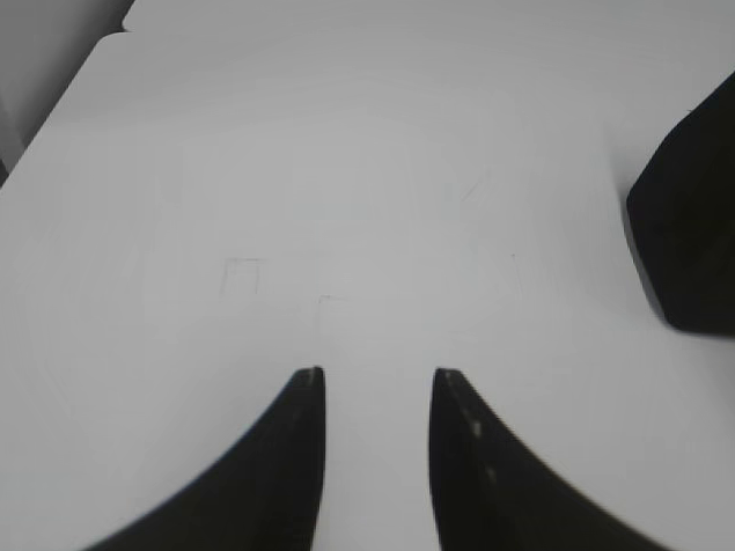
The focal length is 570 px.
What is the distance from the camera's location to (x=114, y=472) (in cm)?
32.7

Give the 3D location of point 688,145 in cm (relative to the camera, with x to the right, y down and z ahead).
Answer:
(21.6, -8.8, 38.3)

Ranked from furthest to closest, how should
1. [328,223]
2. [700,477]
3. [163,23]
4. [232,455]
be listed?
[163,23], [328,223], [700,477], [232,455]

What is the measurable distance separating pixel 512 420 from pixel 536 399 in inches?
0.92

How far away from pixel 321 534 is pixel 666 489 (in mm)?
196

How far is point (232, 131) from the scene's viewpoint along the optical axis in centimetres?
53.1

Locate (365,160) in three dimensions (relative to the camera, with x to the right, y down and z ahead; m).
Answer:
(-0.002, -0.105, 0.512)

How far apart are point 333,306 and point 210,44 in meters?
0.39

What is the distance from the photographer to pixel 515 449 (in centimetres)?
8.7

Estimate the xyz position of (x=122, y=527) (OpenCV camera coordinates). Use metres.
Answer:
(-0.130, 0.133, 0.309)

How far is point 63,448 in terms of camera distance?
0.34 m

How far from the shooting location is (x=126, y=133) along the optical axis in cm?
52.2

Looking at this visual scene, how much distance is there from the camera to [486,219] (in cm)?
46.8

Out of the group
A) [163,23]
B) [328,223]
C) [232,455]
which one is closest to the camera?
[232,455]

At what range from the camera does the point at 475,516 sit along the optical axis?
81mm

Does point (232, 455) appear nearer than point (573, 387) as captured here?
Yes

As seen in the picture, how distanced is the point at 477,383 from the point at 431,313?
0.06m

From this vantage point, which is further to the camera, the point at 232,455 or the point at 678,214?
the point at 678,214

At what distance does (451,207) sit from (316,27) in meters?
0.33

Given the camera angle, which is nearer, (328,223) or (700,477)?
(700,477)

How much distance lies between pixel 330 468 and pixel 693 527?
0.20 m

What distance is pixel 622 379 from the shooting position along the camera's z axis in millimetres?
375

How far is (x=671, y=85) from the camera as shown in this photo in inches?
23.94
